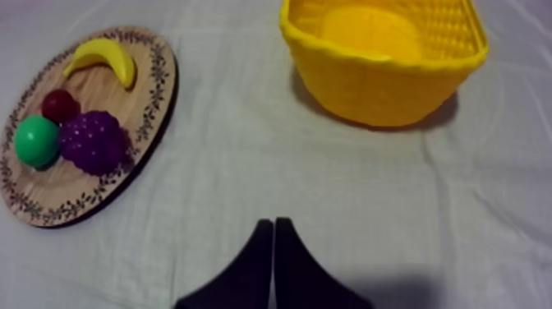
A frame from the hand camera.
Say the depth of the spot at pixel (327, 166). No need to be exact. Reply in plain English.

Close to 29 centimetres.

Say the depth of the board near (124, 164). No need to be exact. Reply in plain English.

Close to 29 centimetres.

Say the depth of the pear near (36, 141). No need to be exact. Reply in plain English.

Close to 28 centimetres.

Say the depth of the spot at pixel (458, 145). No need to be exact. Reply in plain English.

Close to 29 centimetres.

